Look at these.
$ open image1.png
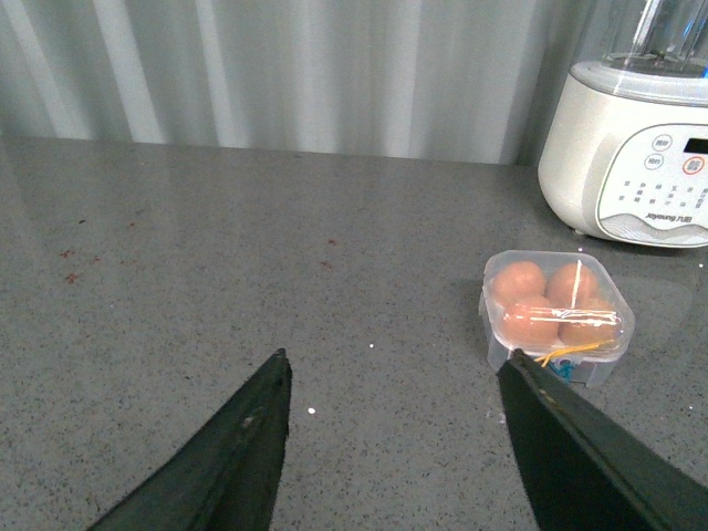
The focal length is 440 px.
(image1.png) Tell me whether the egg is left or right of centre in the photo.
Right
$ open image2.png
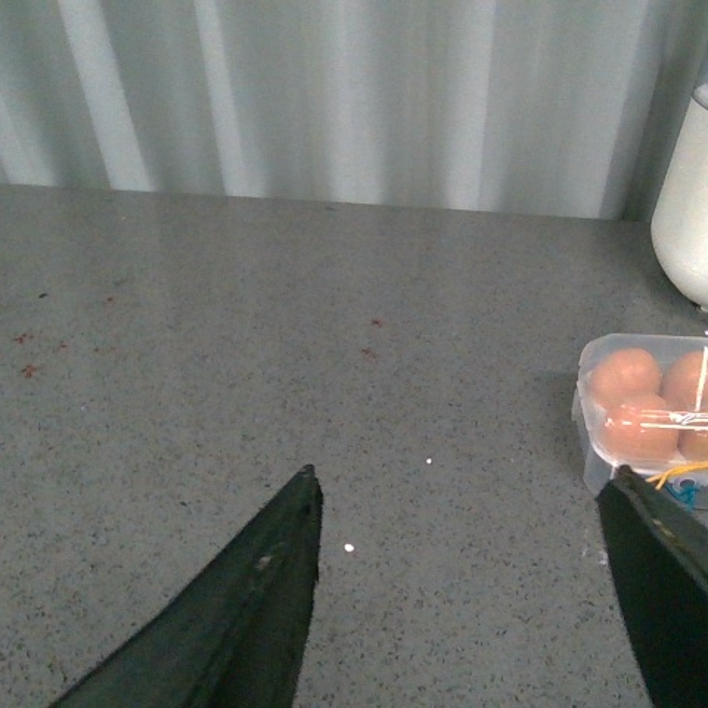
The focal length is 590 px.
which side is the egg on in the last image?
Right
